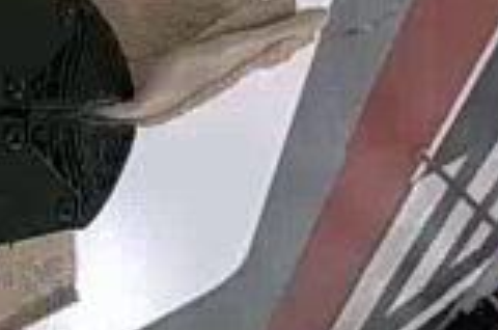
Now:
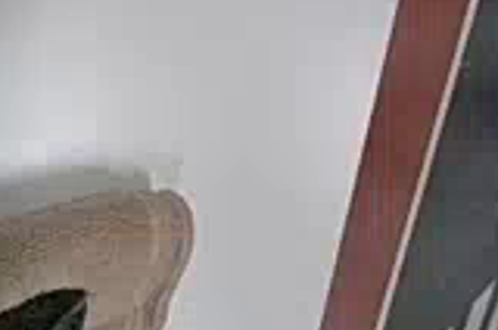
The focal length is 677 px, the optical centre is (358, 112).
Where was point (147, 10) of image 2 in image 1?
out of view
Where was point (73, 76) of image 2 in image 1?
out of view
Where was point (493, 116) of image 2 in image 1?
out of view
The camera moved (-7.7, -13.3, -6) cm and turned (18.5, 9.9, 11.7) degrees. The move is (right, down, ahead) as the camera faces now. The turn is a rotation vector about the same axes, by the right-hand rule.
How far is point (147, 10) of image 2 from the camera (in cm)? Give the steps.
Match in image 1: out of view, so can't triangulate
Depth ~ 30.8 cm
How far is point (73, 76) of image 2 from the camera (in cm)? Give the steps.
Match in image 1: out of view, so can't triangulate
Depth ~ 28.5 cm
